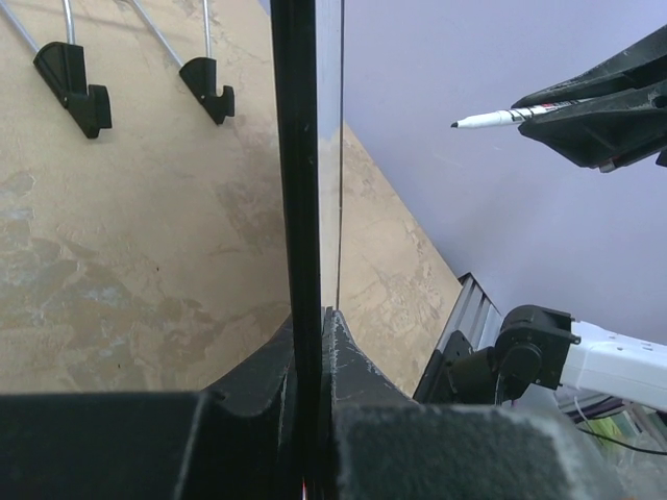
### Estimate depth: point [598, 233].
25.3 in.

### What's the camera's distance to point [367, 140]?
29.3 in.

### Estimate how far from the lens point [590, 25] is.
22.2 in.

